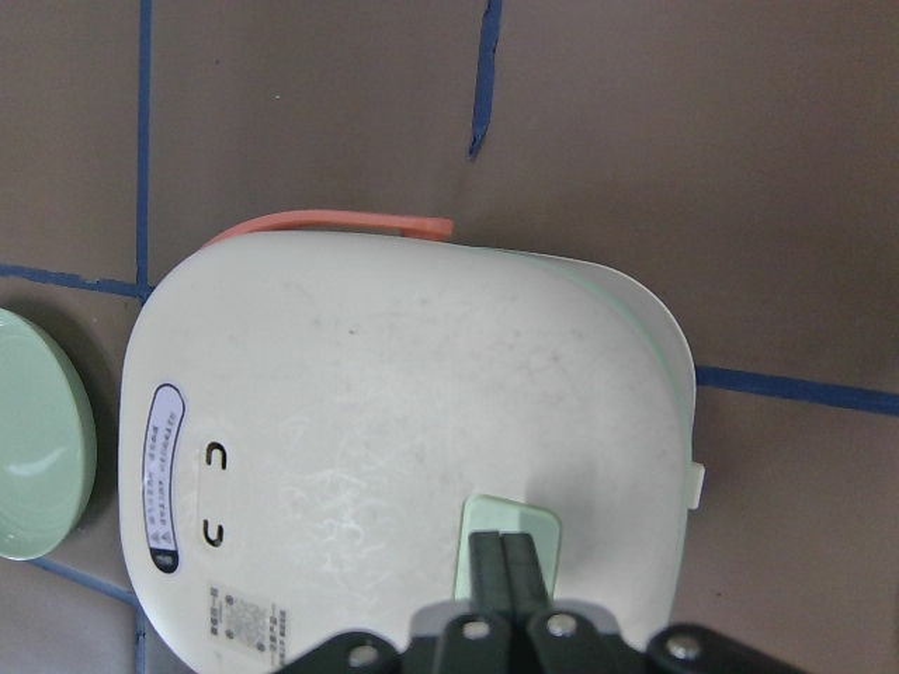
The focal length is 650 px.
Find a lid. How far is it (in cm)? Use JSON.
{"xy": [365, 423], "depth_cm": 17.9}
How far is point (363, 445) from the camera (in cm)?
18.0
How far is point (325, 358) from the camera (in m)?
0.18
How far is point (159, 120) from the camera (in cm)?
43.7
